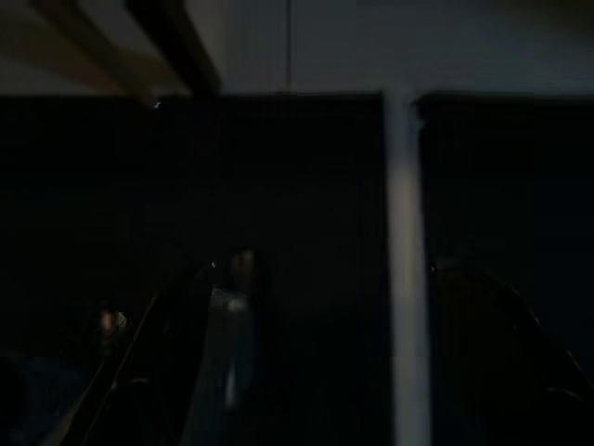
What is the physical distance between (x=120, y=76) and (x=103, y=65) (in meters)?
0.031

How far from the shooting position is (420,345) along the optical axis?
0.627 meters

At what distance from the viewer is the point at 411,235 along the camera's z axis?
0.636 m

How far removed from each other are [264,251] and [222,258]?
75mm

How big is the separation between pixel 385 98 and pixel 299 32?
197 millimetres

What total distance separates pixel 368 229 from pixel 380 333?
180 mm

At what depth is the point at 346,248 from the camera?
637mm

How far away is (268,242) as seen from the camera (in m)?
0.637

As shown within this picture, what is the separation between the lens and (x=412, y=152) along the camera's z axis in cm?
64.4

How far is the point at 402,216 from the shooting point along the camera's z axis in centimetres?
63.8

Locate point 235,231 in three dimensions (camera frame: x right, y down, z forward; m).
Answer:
(-0.106, 0.034, 0.638)

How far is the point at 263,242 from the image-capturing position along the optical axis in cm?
63.7

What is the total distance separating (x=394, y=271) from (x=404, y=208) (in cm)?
11.1

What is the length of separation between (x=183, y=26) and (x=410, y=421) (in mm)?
695

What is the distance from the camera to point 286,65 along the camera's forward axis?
0.657 meters

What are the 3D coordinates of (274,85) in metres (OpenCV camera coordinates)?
(-0.040, -0.224, 0.654)

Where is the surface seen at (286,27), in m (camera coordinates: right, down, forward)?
(-0.018, -0.332, 0.662)

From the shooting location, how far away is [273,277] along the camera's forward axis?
0.635 meters
